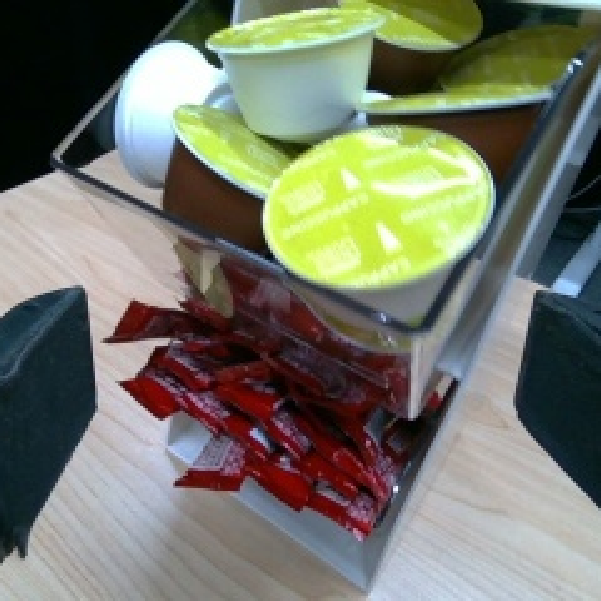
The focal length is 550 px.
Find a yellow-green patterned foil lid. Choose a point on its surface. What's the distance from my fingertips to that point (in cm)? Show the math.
Where the fingertips would meet: pixel (302, 331), depth ≈ 11.2 cm
Yellow-green patterned foil lid: pixel (379, 199), depth ≈ 12.8 cm
Forward = object depth - fingertip depth = 12.8 - 11.2 = 1.6 cm
Right of the fingertips ≈ 1.9 cm
Down from the fingertips ≈ -3.0 cm
Distance = √(forward² + right² + down²) = √(1.6² + 1.9² + (-3.0)²) = 3.9 cm
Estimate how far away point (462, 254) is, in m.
0.114
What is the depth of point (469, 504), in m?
0.305
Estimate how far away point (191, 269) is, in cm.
17.8
